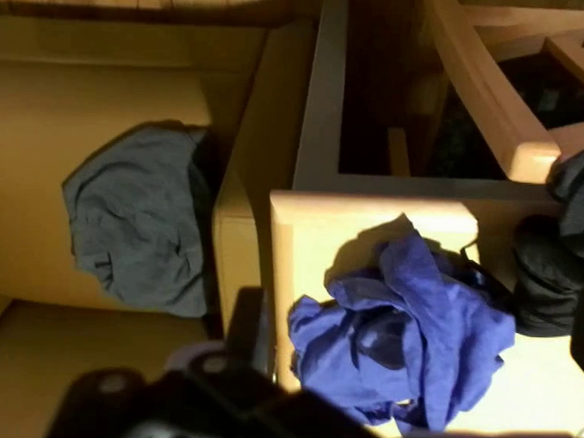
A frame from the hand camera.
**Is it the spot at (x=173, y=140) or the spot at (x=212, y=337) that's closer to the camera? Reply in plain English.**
Going with the spot at (x=173, y=140).

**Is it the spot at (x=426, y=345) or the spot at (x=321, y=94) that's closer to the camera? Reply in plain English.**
Going with the spot at (x=426, y=345).

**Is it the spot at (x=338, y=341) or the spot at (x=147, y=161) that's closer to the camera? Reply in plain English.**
Going with the spot at (x=338, y=341).

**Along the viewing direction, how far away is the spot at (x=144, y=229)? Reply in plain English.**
Approximately 89.4 cm.

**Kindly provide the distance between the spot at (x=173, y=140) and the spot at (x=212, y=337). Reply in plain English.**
Approximately 48.1 cm.

